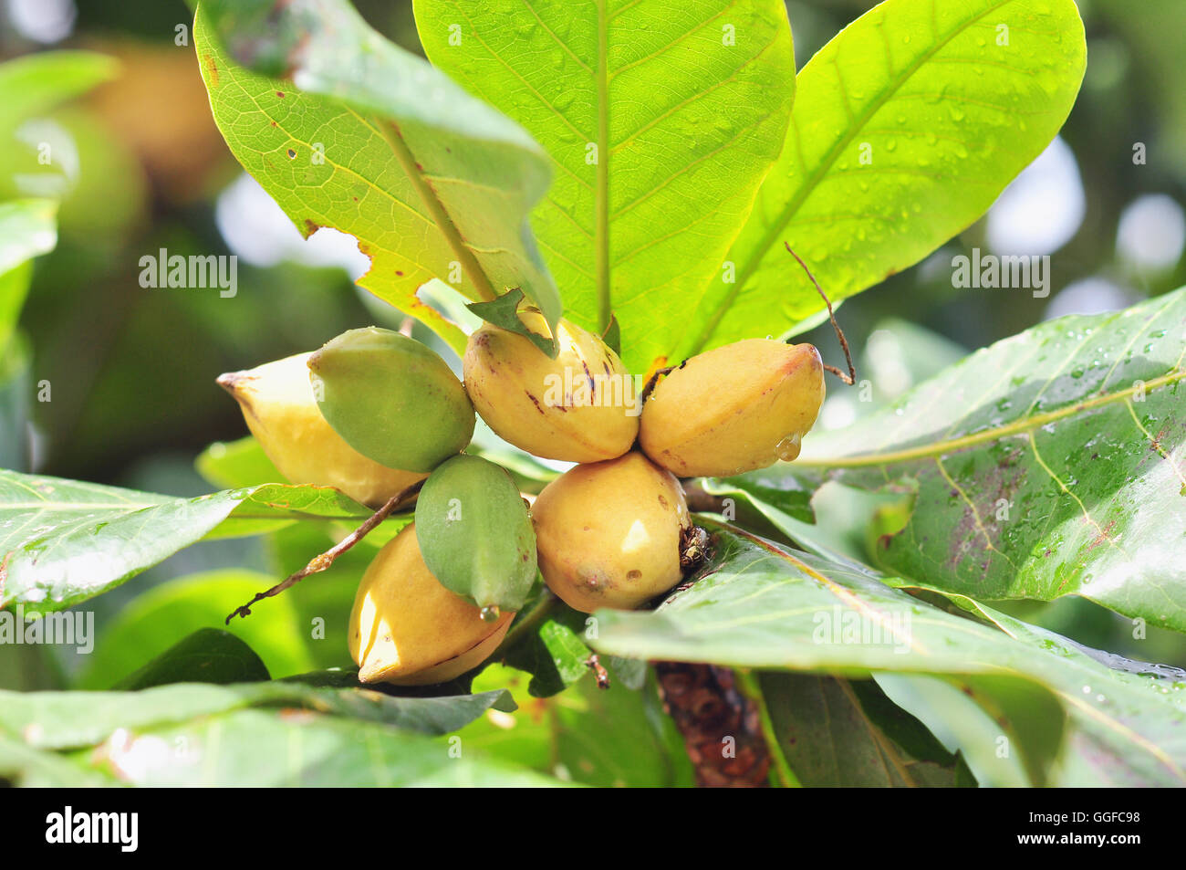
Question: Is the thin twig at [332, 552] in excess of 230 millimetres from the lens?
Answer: Yep.

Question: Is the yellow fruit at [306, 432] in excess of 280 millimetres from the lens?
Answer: Yep.

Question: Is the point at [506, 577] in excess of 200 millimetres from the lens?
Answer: Yep.

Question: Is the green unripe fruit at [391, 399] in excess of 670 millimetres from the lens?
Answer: Nope.

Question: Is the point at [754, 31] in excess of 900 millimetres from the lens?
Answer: Nope.

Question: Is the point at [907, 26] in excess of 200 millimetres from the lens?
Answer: Yep.

